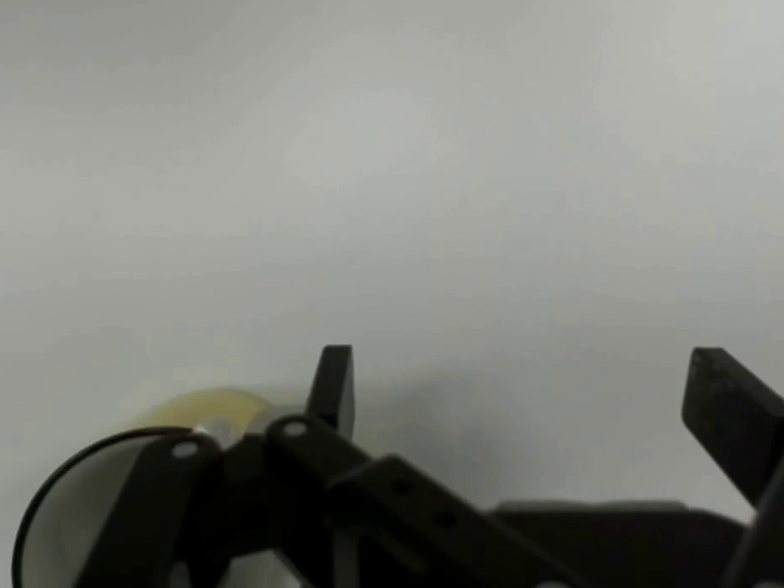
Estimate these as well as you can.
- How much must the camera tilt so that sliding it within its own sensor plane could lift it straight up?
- Roughly 82°
